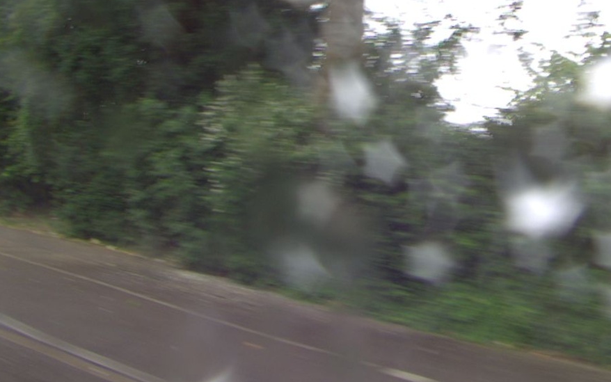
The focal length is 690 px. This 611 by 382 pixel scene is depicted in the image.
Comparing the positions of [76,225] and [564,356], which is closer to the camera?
[564,356]

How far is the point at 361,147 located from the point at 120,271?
4.31m

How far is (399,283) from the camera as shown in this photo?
376 inches

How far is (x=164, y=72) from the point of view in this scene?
13.1 m

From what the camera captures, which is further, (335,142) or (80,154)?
(80,154)

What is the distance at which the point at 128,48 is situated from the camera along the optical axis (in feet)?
41.2

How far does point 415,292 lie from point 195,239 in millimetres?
4104

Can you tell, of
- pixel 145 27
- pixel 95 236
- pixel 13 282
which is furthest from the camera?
pixel 95 236

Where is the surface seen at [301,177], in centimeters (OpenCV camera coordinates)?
(-3, -19, 1032)

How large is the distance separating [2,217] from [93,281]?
28.2 feet

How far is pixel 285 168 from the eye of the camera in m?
10.1

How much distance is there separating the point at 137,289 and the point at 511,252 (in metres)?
5.22

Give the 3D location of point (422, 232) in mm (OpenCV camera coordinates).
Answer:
(1583, 535, 9086)

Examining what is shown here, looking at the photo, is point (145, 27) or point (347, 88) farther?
point (145, 27)

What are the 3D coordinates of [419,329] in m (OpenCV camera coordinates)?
(1.48, 1.73, 8.77)

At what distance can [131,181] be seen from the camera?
43.1 feet

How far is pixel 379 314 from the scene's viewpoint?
9371 millimetres

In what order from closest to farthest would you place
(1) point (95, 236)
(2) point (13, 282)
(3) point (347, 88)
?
1. (2) point (13, 282)
2. (3) point (347, 88)
3. (1) point (95, 236)

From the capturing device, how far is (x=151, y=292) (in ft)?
31.2

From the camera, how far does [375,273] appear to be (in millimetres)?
9661

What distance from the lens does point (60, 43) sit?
13397mm

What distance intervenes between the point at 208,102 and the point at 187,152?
0.95 meters

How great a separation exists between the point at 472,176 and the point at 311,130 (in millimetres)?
2898
